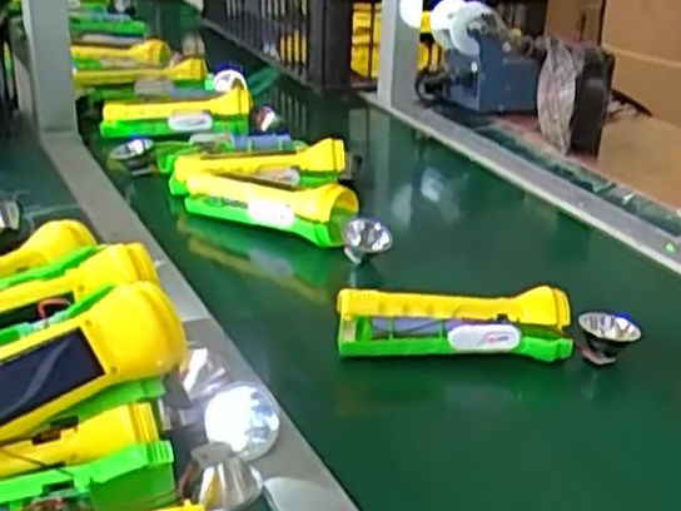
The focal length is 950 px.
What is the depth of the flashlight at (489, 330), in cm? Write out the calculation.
Endpoints: (338, 318), (641, 328)
Physical span ≈ 21.9 cm
Apparent span = sqrt((641 - 338)^2 + (328 - 318)^2) = 303 px
Distance from the camera = focal length * physical span / apparent span = 950 * 21.9 / 303 = 68.7 cm
